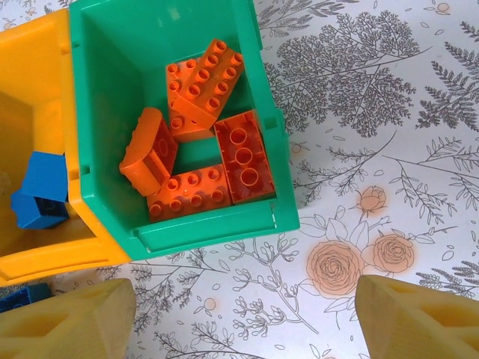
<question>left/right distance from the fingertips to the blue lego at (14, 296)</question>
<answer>The lateral offset of the blue lego at (14, 296) from the gripper fingertips is 18.5 cm left.</answer>
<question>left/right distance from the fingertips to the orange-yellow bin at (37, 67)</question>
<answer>The lateral offset of the orange-yellow bin at (37, 67) from the gripper fingertips is 16.8 cm left.</answer>
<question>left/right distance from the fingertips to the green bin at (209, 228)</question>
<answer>The lateral offset of the green bin at (209, 228) from the gripper fingertips is 2.1 cm left.</answer>
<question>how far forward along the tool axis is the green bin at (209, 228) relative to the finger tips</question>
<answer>The fingertips would draw even with the green bin at (209, 228) after a forward move of 9.1 cm.</answer>
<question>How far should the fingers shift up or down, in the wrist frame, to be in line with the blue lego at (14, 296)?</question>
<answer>In the end effector frame, the vertical misalignment between the approach axis and the blue lego at (14, 296) is 11.4 cm down.</answer>
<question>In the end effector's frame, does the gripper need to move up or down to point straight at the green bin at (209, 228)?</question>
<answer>In gripper coordinates, the vertical direction toward the green bin at (209, 228) is down.</answer>
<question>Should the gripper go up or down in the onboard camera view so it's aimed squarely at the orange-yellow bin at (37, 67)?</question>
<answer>In the camera picture, the vertical way to aim at the orange-yellow bin at (37, 67) is up.</answer>
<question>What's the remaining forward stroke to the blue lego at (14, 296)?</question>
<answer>Moving straight along its axis, the tool tip reaches the level of the blue lego at (14, 296) after 10.4 cm.</answer>
